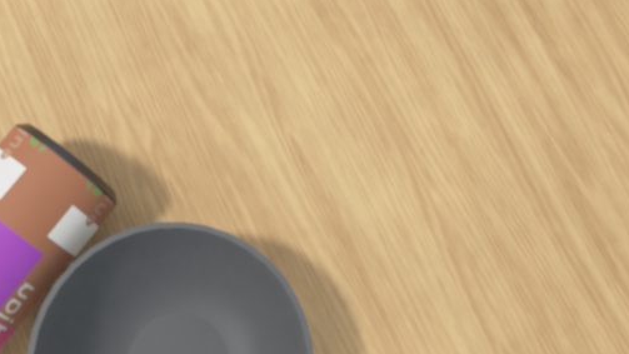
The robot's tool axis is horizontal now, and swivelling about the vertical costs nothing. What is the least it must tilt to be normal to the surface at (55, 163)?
Approximately 80 degrees
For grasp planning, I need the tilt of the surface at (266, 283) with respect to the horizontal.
Approximately 68 degrees
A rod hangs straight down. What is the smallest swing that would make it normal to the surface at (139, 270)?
Approximately 49 degrees
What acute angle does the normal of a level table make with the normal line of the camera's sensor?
Approximately 14 degrees
